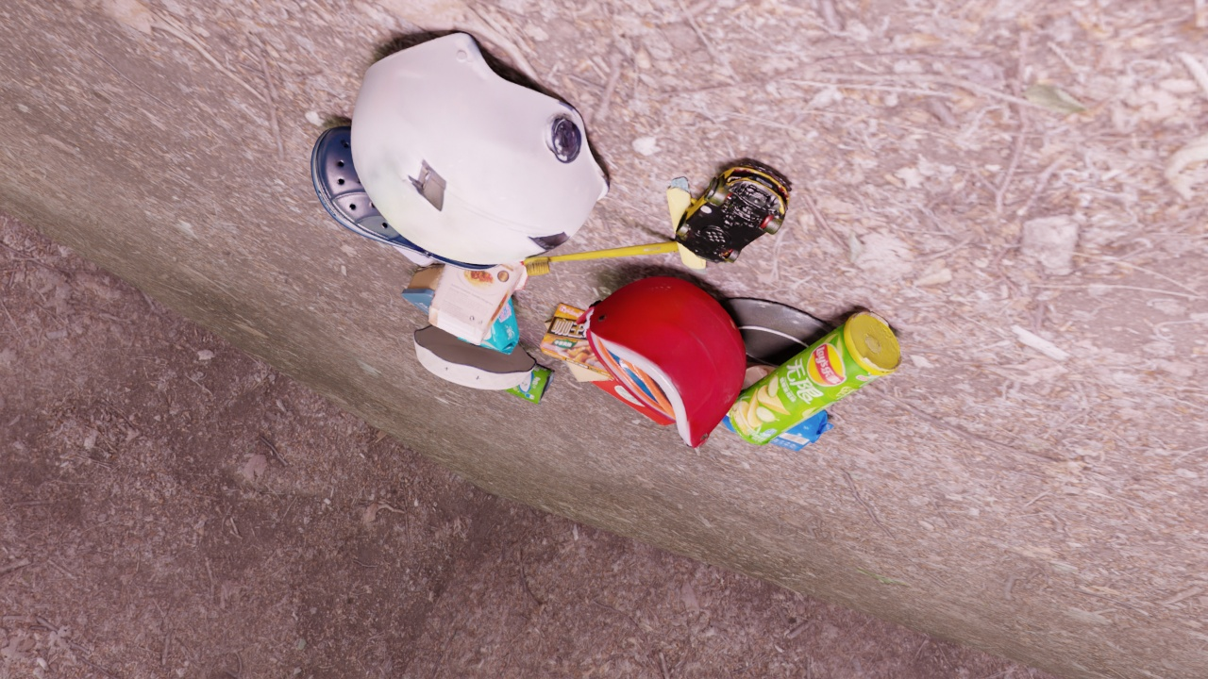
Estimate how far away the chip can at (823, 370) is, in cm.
96.9
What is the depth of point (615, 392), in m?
1.405
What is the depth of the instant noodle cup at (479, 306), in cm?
114.6
